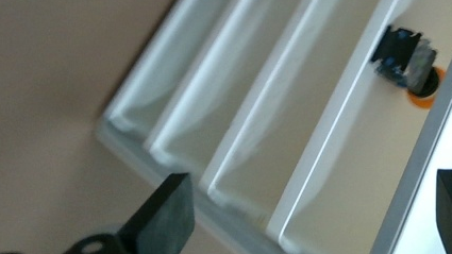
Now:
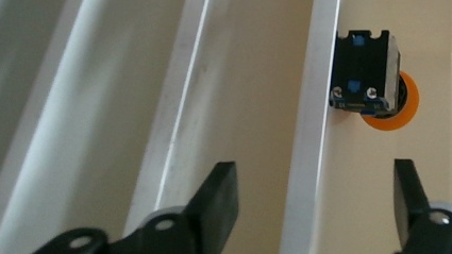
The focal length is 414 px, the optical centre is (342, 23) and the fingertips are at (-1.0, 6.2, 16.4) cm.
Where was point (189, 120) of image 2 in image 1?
[292, 56]
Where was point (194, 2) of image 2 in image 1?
out of view
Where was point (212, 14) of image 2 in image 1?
out of view
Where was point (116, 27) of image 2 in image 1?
out of view
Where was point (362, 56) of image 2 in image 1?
[400, 45]
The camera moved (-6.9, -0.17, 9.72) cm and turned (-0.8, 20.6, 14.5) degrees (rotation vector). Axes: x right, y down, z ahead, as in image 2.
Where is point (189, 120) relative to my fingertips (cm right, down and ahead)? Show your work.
Same point in image 1: (292, 56)
Lens distortion: small
Corrected for the turn = (292, 56) rotated by (0.8, -20.6, -14.5) degrees = (140, 87)
Parallax in x = 140 - 189 = -49 px
Pixels from centre = 140 - 342 = -202 px
Depth = (focal length · move right - pixels from centre · move ahead) / parallax = (414 · (-6.9) - (-202) · 9.72) / (-49) = (-2856.6 - (-1963.44)) / (-49) = -893.16 / (-49) = 18.2 cm
Right of the camera = (x - centre x) · depth / focal length = (189 - 342) · 18.2 / 414 = -6.7 cm
Down from the camera = (y - centre y) · depth / focal length = (120 - 23) · 18.2 / 414 = 4.3 cm
Offset = (right, down, depth) - fingertips = (-6.7, 4.3, 18.2) - (-1.0, 6.2, 16.4) = (-5.7, -1.9, 1.8) cm
Between the fingers? no
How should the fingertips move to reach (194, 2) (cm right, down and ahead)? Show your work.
Same point in image 1: out of view, so can't triangulate
Estimated depth ≈ 19.3 cm
Right of the camera = (x - centre x) · depth / focal length = (194 - 342) · 19.3 / 414 = -6.9 cm
Down from the camera = (y - centre y) · depth / focal length = (2 - 23) · 19.3 / 414 = -1.0 cm
Offset = (right, down, depth) - fingertips = (-6.9, -1.0, 19.3) - (-1.0, 6.2, 16.4) = (-5.9, -7.2, 2.9) cm
Between the fingers? no
